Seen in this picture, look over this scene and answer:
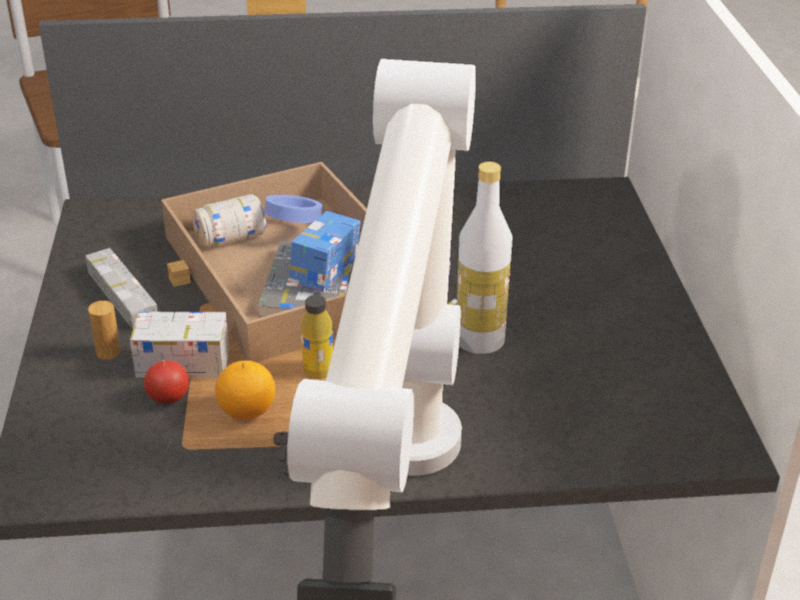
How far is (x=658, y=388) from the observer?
1748 mm

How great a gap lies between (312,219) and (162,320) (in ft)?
1.209

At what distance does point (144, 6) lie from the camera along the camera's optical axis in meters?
3.226

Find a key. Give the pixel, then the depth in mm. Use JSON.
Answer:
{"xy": [281, 442], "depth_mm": 1642}

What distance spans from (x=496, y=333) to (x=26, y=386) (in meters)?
0.698

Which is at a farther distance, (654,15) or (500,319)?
(654,15)

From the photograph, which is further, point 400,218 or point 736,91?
point 736,91

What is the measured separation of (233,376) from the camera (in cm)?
164.6

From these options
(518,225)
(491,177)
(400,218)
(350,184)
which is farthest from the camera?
(350,184)

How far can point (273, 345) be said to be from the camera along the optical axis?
1790 mm

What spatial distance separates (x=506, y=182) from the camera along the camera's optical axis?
2243 mm

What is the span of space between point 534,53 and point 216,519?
109.8cm

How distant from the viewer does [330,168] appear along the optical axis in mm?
2296

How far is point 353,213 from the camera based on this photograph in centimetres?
206.0

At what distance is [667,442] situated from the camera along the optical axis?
165.2cm

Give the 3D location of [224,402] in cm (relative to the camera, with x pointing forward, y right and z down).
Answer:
(164.7, -24.3, 14.2)

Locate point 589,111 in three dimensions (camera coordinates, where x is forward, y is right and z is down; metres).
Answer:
(2.276, 0.362, -0.360)

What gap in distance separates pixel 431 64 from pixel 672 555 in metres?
1.100
